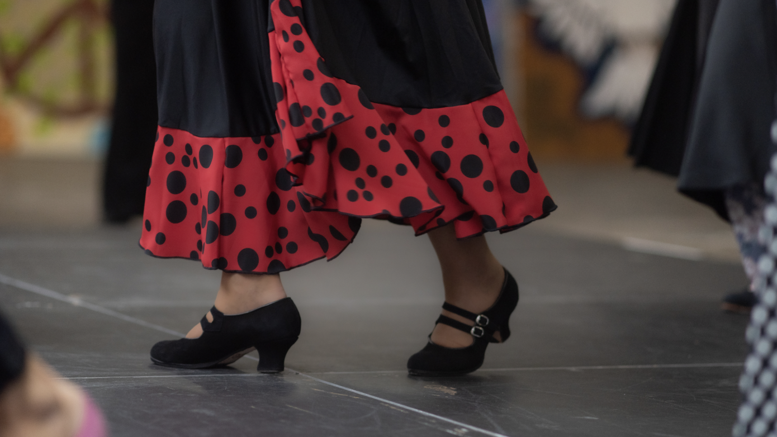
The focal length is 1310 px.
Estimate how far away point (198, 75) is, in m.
1.985
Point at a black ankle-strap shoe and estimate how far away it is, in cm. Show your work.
Pixel: (236, 339)
Edge pixels: (151, 358), (300, 323)
Size in pixels = √((300 − 151)² + (358 − 323)²) = 153 px
True size ≈ 23.0 cm
Distance = focal length × true size / size in pixels = 1310 × 23.0 / 153 = 196.9 cm
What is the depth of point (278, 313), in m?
1.956
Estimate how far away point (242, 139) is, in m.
1.950
